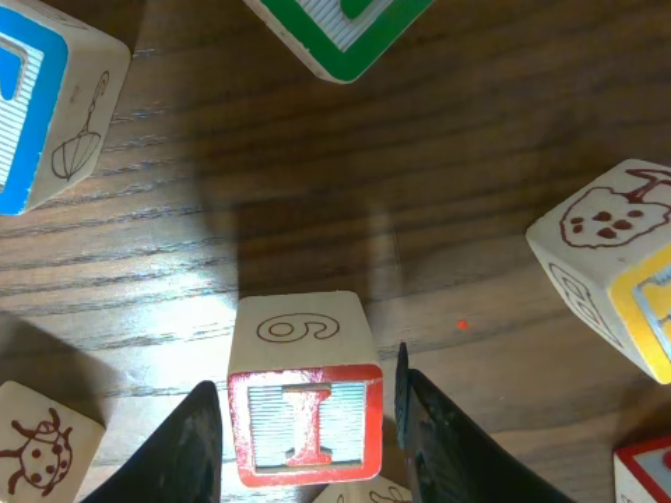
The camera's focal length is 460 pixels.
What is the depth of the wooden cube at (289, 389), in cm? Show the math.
True span ≈ 3.0 cm
Edge pixels: (230, 393), (382, 384)
Apparent span = sqrt((382 - 230)^2 + (393 - 384)^2) = 152 px
Depth = focal length * true span / apparent span = 460 * 3.0 / 152 = 9.1 cm
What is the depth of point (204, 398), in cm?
8.4
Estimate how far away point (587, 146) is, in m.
0.104
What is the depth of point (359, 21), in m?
0.064
